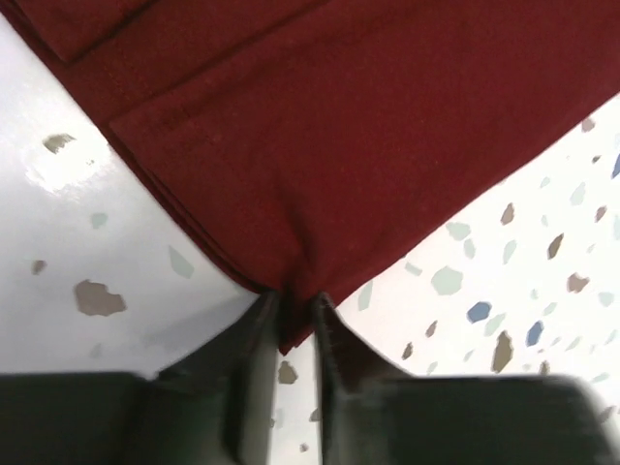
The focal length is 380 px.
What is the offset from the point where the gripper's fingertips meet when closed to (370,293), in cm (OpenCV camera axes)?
(3.3, 0.2, 2.3)

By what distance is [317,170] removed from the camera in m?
0.145

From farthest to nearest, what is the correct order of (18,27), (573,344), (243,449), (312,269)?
(573,344) → (312,269) → (18,27) → (243,449)

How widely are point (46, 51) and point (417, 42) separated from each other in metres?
0.125

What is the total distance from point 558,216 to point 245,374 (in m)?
0.202

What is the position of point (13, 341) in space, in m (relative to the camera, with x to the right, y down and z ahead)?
(-0.099, 0.035, 0.122)

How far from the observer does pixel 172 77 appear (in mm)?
120

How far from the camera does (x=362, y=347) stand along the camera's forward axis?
0.090 meters

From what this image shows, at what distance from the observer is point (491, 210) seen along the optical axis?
0.613ft

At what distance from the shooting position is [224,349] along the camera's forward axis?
88 millimetres

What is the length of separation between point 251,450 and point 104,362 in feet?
0.283

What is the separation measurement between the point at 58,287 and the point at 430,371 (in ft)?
0.563

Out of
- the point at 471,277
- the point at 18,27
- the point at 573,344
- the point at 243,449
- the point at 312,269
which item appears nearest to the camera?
the point at 243,449

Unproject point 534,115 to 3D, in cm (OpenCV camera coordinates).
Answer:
(10.3, -5.7, 17.7)

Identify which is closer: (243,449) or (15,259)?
(243,449)

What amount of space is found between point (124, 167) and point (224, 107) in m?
0.038

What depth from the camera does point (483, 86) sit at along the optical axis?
16.3cm

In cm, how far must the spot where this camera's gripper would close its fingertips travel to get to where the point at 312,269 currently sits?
1.3

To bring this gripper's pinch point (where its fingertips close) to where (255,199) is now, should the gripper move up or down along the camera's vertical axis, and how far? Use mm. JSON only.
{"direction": "up", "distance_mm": 38}

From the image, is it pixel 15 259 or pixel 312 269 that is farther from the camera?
pixel 312 269

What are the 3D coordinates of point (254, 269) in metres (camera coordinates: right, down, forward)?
(-0.024, 0.013, 0.144)

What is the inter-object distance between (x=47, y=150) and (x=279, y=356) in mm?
112

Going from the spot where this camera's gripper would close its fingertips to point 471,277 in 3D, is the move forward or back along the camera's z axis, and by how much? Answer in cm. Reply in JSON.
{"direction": "forward", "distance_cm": 4.4}

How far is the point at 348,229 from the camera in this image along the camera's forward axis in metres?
0.155

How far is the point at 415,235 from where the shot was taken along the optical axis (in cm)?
16.8

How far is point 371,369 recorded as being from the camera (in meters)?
0.076

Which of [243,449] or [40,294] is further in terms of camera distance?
[40,294]
